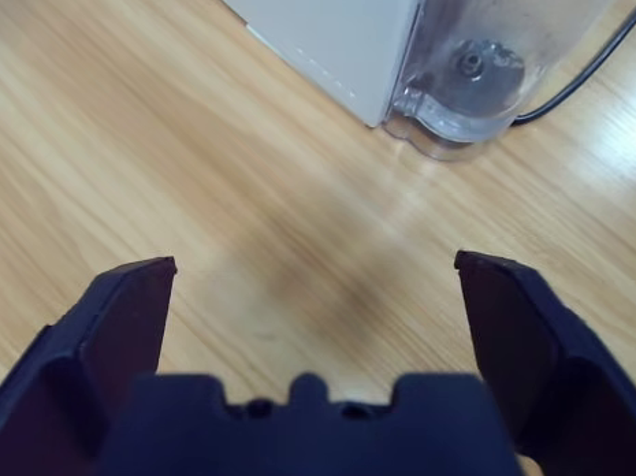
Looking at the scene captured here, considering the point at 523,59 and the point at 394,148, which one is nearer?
the point at 523,59

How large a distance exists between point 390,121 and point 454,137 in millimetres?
44

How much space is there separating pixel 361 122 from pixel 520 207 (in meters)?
0.121

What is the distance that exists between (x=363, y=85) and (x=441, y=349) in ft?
0.558

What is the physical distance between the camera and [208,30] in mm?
315

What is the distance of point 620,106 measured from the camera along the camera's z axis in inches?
11.92

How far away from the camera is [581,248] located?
269 mm

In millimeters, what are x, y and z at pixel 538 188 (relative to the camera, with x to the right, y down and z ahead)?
(148, -33, 282)

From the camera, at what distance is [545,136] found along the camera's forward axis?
0.965 feet

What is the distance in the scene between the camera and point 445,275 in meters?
0.261

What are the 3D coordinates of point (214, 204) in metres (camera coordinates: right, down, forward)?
(-0.069, -0.022, 0.272)

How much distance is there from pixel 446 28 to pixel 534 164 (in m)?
0.131

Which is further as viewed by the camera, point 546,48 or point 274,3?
point 274,3

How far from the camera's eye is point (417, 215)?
27.4cm

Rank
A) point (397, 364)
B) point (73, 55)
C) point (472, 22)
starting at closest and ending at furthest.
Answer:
1. point (472, 22)
2. point (397, 364)
3. point (73, 55)

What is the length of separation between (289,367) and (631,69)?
1.073 ft

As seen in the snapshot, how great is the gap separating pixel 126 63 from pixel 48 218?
0.125 m

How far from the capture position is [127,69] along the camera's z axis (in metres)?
0.303

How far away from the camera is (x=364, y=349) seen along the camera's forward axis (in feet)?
0.805

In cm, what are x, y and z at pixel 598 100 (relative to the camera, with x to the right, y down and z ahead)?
(20.0, -9.7, 30.4)

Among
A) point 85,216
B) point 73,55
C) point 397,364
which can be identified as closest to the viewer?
point 397,364

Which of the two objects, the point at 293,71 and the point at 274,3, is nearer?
the point at 274,3

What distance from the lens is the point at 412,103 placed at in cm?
25.8
